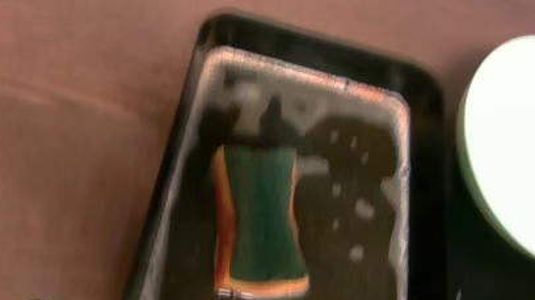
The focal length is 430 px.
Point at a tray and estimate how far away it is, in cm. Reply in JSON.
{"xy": [257, 42], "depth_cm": 33.0}
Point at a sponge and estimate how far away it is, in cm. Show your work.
Pixel: (261, 266)
Edge pixels: (216, 223), (294, 221)
Span in pixels = √((294 − 216)² + (223 − 221)²) = 78 px
Physical span ≈ 4.9 cm
Depth = focal length × physical span / span in pixels = 430 × 4.9 / 78 = 27.0 cm
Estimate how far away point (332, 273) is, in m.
0.28
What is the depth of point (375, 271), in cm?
28.9
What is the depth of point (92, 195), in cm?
28.2
